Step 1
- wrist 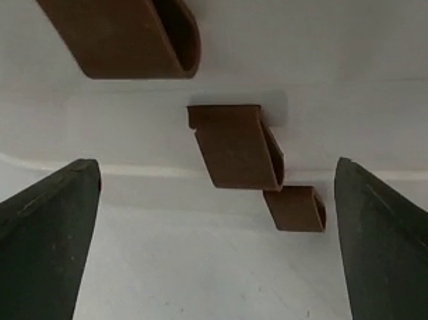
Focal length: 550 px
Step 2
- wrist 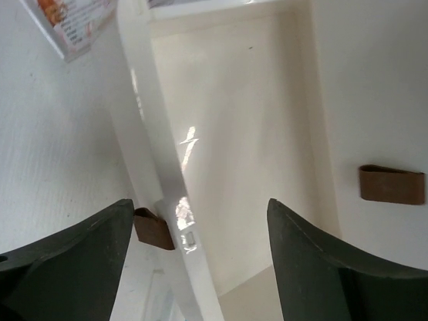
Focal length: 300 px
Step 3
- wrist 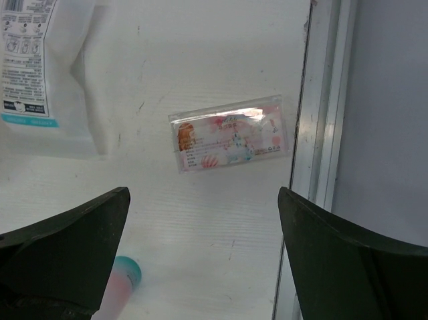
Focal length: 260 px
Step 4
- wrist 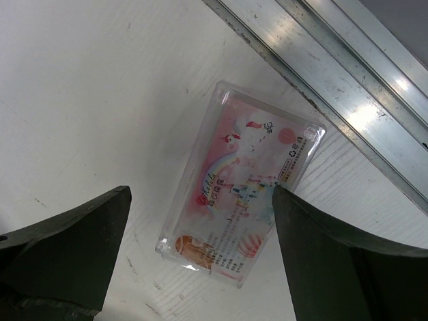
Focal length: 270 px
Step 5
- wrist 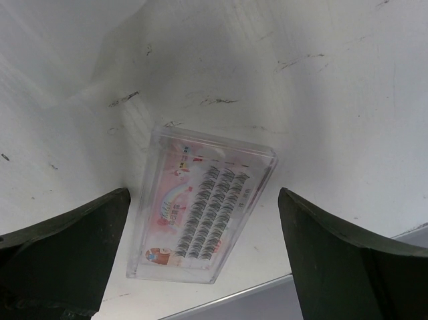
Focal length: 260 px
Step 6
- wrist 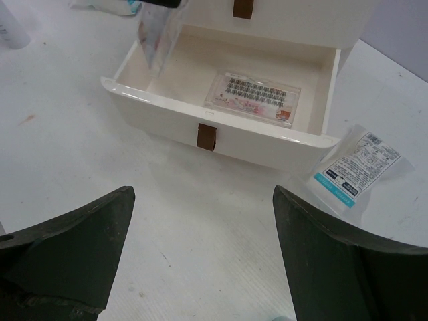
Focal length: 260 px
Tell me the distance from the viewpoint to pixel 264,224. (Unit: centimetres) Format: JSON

{"result_cm": 36.8}

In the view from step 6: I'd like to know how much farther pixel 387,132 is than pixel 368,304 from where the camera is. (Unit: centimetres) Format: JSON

{"result_cm": 36.6}

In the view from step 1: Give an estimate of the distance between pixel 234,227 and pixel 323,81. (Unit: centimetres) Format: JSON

{"result_cm": 16.3}

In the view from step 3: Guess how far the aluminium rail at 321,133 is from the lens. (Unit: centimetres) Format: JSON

{"result_cm": 28.3}

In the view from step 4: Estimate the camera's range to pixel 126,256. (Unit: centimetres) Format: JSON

{"result_cm": 19.3}

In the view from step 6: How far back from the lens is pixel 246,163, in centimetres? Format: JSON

{"result_cm": 40.8}

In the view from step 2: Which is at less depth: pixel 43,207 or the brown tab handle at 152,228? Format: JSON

{"result": "brown tab handle at 152,228"}

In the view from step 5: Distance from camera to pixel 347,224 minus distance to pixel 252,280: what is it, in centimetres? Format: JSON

{"result_cm": -12.7}

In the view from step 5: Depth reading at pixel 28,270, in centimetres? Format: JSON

{"result_cm": 6.8}

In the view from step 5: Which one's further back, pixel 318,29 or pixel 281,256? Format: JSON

{"result": "pixel 281,256"}

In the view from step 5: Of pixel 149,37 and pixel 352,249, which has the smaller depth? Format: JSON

{"result": "pixel 352,249"}

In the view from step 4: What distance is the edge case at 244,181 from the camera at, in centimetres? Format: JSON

{"result_cm": 15.2}

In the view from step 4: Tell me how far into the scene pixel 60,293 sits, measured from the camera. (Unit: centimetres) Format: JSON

{"result_cm": 8.1}

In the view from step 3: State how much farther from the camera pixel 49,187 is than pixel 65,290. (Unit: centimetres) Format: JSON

{"result_cm": 21.2}

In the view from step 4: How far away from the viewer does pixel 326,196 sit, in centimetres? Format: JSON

{"result_cm": 16.1}

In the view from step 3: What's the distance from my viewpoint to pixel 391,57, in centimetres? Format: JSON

{"result_cm": 22.0}

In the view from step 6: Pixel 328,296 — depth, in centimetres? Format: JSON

{"result_cm": 8.1}

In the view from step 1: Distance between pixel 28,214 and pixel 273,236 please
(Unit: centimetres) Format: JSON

{"result_cm": 17.9}

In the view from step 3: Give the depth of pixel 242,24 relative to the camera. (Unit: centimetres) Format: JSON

{"result_cm": 26.3}

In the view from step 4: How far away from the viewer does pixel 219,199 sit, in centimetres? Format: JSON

{"result_cm": 15.8}

